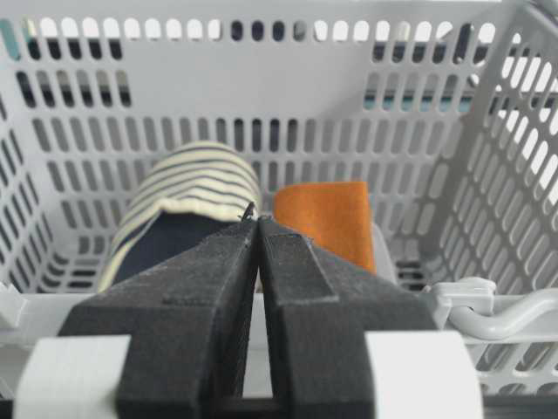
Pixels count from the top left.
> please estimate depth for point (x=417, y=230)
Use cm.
55.6 centimeters.
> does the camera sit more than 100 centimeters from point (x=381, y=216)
No.
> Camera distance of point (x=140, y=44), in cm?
40.2 centimeters.
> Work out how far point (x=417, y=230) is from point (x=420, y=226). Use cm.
0.6 centimeters.
